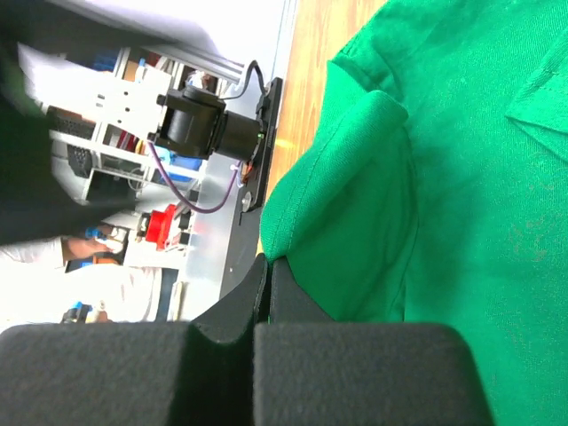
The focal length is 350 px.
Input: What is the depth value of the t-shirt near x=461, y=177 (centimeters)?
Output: Roughly 17.4 cm.
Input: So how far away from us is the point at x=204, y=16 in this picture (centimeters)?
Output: Its depth is about 66.5 cm.
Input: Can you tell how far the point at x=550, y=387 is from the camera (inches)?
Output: About 4.7 in from the camera.
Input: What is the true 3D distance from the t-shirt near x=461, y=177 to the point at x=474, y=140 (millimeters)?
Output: 19 mm
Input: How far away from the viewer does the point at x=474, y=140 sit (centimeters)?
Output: The point at x=474, y=140 sits about 17.2 cm away.
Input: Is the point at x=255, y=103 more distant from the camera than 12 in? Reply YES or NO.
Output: YES.
